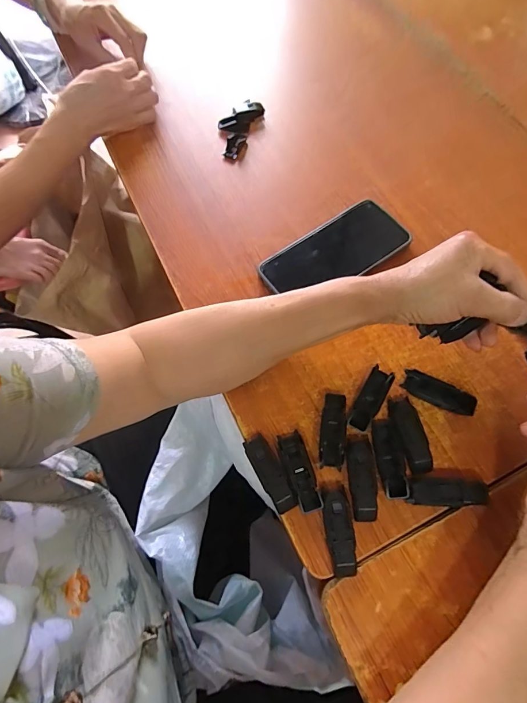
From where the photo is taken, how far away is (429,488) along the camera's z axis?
0.316 m

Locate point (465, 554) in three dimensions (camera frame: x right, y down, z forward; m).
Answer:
(0.166, 0.166, 0.309)

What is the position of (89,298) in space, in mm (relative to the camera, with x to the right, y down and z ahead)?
(-302, -93, 659)

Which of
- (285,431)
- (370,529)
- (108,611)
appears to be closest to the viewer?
(108,611)

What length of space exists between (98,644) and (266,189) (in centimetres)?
45.8

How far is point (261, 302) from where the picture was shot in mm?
331

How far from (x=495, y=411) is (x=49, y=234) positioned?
0.845m

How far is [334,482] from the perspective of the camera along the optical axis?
1.087 ft

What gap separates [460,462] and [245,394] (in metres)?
0.205

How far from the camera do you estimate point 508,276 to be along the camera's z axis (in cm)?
31.0

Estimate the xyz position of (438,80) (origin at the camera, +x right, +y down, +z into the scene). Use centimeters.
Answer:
(24.9, -38.6, 54.4)

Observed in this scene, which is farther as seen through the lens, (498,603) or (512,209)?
(512,209)

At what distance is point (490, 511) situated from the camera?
320mm

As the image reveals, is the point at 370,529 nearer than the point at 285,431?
Yes

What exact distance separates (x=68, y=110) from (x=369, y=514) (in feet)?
1.787

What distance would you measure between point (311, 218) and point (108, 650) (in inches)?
16.78

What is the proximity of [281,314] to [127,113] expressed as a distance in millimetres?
374

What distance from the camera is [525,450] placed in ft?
1.117

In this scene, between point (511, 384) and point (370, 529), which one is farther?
point (511, 384)

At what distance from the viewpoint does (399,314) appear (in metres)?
0.311

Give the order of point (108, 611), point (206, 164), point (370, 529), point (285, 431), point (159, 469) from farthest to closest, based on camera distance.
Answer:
1. point (206, 164)
2. point (159, 469)
3. point (285, 431)
4. point (370, 529)
5. point (108, 611)

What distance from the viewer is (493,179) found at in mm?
476

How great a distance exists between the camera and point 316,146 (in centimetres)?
50.1
